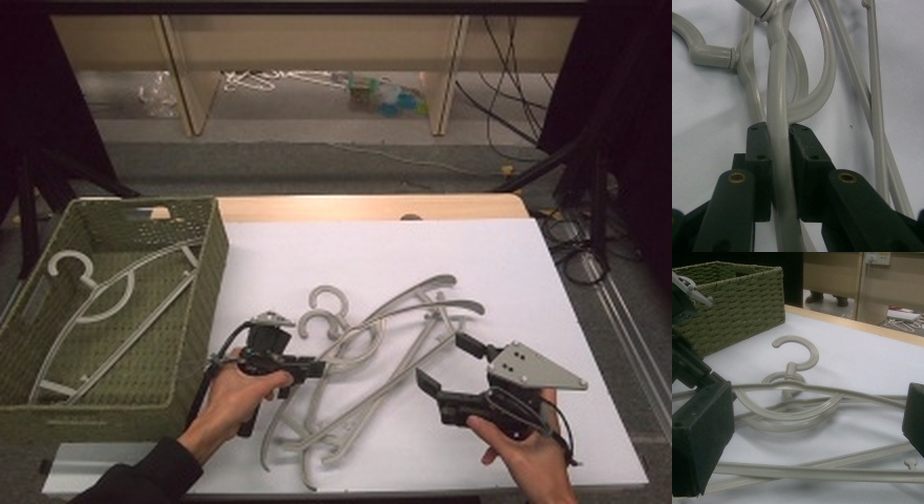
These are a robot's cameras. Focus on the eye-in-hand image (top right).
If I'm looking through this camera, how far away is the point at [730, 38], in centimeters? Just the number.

16.2

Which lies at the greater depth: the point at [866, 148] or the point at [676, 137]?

point at [866, 148]

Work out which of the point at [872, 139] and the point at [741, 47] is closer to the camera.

point at [741, 47]

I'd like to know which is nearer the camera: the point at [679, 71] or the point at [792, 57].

point at [679, 71]

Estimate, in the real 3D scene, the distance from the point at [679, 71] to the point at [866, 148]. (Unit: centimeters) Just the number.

14.8

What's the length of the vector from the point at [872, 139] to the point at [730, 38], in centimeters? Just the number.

13.7

